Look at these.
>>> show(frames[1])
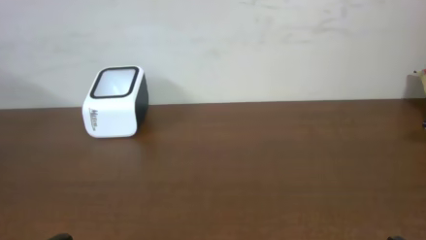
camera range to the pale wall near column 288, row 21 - 0.55m.
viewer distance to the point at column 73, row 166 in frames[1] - 0.47m.
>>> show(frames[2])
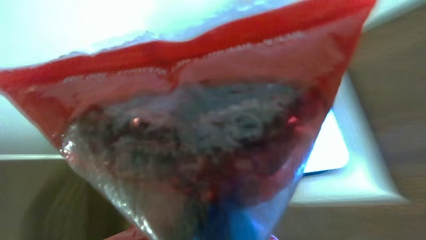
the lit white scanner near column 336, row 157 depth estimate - 0.19m.
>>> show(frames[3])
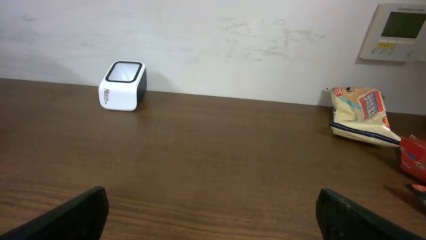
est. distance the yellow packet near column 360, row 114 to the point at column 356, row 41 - 0.18m.
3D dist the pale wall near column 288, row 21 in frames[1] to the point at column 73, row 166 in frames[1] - 0.42m.
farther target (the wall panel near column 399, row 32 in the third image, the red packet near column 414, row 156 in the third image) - The wall panel.
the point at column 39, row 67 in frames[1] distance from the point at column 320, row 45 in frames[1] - 0.55m.
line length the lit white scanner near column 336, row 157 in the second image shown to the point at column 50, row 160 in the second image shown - 0.72m.
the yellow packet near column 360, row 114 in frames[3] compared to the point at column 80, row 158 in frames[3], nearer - The point at column 80, row 158 in frames[3].
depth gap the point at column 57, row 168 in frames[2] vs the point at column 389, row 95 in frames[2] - 0.46m.
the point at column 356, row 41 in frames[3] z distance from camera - 0.52m.
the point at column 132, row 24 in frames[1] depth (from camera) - 0.59m.
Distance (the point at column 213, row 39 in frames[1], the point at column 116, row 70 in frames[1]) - 0.18m.
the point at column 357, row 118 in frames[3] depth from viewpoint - 0.47m.
